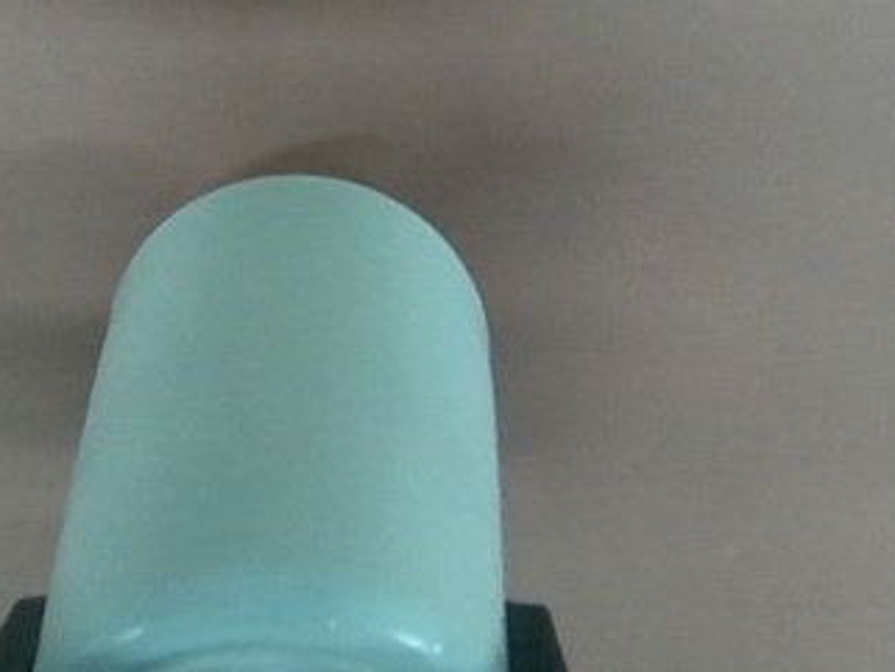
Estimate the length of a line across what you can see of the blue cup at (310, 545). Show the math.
Physical size ≈ 5.7 cm
Edge pixels: (59, 545), (500, 545)
Size in the image = 500 - 59 = 441 px
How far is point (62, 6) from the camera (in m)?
0.208
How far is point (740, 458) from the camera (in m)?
0.251
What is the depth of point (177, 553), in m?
0.123
